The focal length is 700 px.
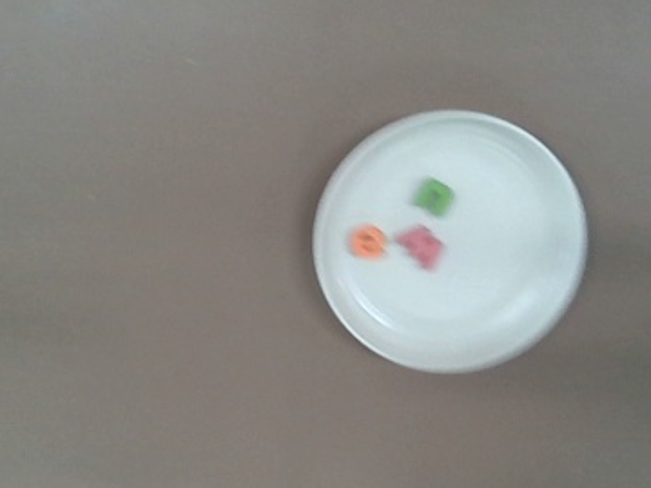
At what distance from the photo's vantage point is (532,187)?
1.722 ft

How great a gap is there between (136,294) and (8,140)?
6.10 inches

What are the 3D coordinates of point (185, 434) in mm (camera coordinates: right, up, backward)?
(-122, -166, -600)

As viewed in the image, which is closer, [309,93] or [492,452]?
[309,93]

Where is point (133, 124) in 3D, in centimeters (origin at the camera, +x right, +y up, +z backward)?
(-14.6, 9.0, -53.8)

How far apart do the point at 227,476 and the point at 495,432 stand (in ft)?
0.775

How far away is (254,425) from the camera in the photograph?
59.5 cm

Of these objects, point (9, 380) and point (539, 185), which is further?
point (9, 380)

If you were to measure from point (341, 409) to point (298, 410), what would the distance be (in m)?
0.037

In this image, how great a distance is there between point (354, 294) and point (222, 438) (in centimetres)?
17.7

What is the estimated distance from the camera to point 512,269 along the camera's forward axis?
54.4cm

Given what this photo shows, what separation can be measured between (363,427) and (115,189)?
0.282m

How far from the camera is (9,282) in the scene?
0.574 metres

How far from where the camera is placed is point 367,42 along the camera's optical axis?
0.516 meters

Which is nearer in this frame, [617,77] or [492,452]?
[617,77]

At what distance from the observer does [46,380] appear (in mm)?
595

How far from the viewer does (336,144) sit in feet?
1.753

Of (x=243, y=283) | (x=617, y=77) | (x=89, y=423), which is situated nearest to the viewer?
(x=617, y=77)

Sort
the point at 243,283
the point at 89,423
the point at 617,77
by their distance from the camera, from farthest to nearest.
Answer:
the point at 89,423, the point at 243,283, the point at 617,77

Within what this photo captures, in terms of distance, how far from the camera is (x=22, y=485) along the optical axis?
24.50 inches

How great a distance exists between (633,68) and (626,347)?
0.214 m

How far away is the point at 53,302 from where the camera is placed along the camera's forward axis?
1.891ft

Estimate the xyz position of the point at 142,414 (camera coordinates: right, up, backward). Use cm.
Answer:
(-15.9, -14.8, -59.8)
